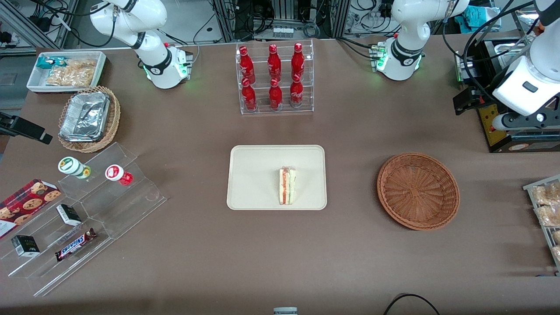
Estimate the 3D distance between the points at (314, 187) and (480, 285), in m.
0.631
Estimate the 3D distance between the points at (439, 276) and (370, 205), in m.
0.313
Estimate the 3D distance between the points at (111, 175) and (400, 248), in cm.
101.2
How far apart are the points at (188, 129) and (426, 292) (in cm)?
107.2
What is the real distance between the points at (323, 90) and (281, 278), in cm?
78.1
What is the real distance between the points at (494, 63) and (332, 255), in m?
0.964
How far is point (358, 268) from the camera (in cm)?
98.6
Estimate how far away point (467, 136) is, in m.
1.147
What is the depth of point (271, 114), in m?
1.233
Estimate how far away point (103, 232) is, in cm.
106.6
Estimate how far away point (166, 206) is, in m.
1.100
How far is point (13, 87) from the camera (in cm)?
237.3
